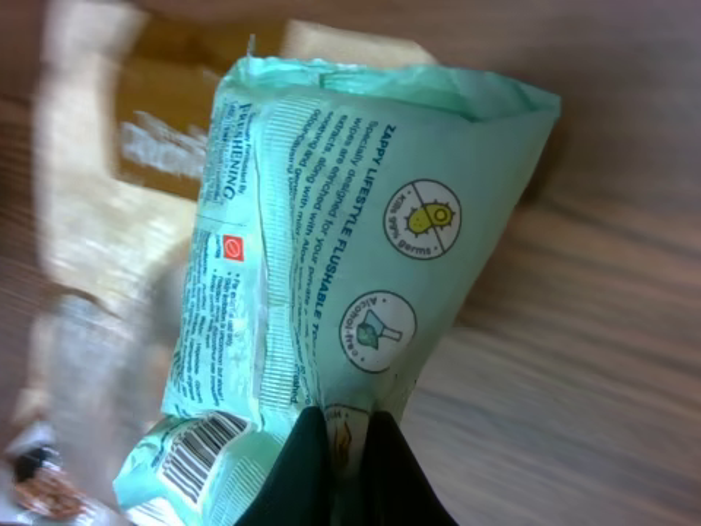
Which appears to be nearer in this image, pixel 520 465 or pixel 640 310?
pixel 640 310

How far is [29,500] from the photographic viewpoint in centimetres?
21.2

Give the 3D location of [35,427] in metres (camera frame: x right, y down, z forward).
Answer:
(-0.135, 0.071, 0.206)

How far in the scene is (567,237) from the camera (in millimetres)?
131

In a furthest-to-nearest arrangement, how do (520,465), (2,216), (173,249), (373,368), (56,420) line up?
(2,216) > (56,420) > (173,249) > (520,465) > (373,368)

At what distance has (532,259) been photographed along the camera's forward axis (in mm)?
137

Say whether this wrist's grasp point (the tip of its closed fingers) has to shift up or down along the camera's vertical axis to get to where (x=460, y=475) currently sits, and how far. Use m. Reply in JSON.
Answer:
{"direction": "down", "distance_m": 0.039}

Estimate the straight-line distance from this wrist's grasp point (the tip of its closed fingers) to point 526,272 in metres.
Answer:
0.073

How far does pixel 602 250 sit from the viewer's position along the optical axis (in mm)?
128

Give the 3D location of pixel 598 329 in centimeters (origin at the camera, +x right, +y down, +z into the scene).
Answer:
(7.1, 1.9, 13.4)

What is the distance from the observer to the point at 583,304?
5.27 inches

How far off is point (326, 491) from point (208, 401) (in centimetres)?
4.6

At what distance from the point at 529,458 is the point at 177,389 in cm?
11.1

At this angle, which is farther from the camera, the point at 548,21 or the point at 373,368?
the point at 548,21

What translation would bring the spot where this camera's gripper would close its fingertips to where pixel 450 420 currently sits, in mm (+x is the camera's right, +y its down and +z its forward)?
(32, 19, 65)

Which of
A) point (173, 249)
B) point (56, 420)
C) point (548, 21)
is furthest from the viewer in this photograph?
point (56, 420)

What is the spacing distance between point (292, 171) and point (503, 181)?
1.56 inches

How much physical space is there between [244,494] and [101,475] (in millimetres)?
143

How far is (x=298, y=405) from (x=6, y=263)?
0.232 m

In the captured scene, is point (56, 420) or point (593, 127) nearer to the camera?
point (593, 127)

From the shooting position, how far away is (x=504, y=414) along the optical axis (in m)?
0.151

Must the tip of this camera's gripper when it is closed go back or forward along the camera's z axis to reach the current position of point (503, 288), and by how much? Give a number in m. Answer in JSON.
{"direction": "forward", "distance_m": 0.047}

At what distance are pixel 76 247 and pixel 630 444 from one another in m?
0.202

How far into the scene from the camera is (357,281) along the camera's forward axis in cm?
8.1

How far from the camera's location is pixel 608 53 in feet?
0.386

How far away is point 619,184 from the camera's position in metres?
0.123

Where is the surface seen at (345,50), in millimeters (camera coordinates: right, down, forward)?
(-1, -64, 143)
